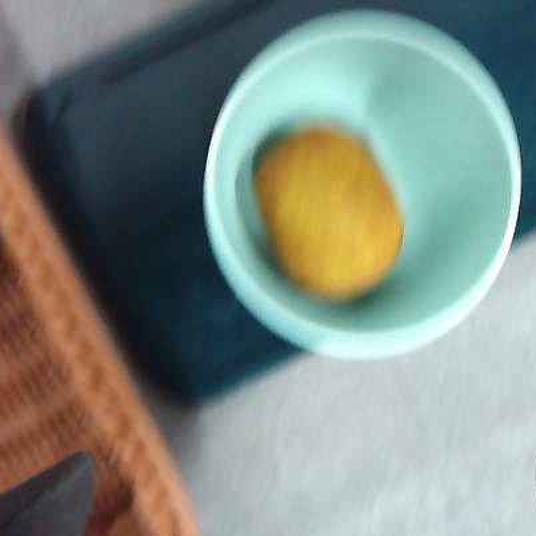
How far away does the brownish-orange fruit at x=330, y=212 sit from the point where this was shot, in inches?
approximately 9.5 inches
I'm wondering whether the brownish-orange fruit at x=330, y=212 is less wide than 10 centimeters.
yep
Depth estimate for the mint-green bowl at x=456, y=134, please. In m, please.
approximately 0.256 meters
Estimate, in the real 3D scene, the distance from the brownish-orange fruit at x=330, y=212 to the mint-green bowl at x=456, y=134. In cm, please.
approximately 6.6 centimeters
